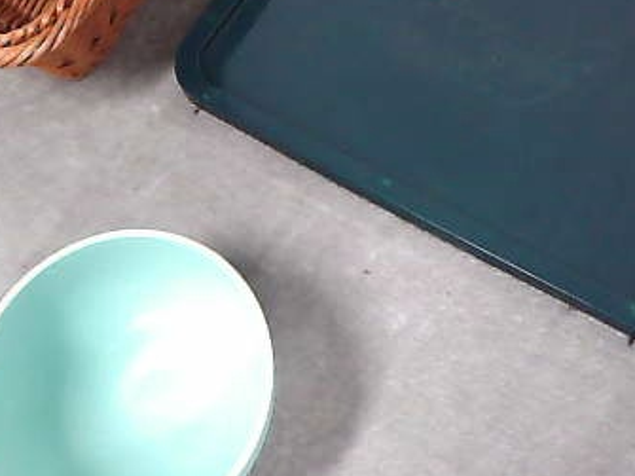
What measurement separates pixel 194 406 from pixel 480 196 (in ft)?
0.484

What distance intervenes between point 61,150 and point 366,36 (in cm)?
15.6

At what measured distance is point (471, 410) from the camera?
0.331 meters

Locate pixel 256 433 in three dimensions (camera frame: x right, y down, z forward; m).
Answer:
(-0.021, 0.067, 0.288)

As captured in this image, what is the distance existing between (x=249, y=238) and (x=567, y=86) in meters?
0.148

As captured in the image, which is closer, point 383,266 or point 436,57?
point 383,266

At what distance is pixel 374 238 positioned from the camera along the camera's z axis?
369 millimetres

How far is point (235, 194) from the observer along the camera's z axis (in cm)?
39.0

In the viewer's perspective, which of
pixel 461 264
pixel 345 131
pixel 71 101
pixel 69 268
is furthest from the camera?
pixel 71 101

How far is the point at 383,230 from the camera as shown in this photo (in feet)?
1.210

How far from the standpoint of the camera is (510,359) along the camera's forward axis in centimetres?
33.7

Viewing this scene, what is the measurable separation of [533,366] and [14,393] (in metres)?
0.202

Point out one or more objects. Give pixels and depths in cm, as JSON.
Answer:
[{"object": "flat dark tray", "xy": [520, 65], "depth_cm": 38.6}]

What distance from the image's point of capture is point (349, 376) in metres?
0.346

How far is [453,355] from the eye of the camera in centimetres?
34.1

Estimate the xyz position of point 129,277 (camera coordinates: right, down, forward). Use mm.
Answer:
(-77, 16, 344)

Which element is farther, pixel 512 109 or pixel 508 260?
pixel 512 109

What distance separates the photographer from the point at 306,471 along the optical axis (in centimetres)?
33.3
